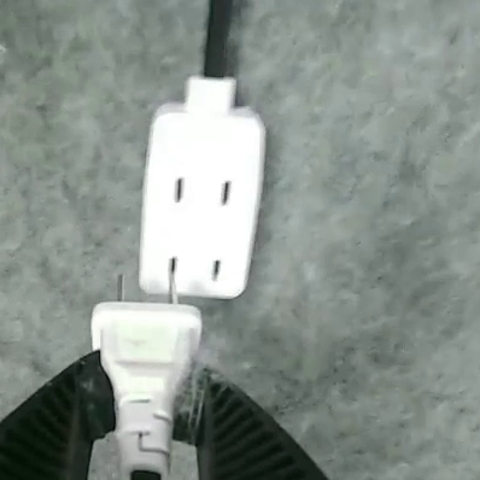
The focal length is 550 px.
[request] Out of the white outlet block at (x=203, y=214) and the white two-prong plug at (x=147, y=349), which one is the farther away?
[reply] The white outlet block
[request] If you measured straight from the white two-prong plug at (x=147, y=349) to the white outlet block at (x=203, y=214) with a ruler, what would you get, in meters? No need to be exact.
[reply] Roughly 0.05 m
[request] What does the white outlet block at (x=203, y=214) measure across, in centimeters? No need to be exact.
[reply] Roughly 3 cm
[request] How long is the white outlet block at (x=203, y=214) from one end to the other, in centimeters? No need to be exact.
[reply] Roughly 6 cm
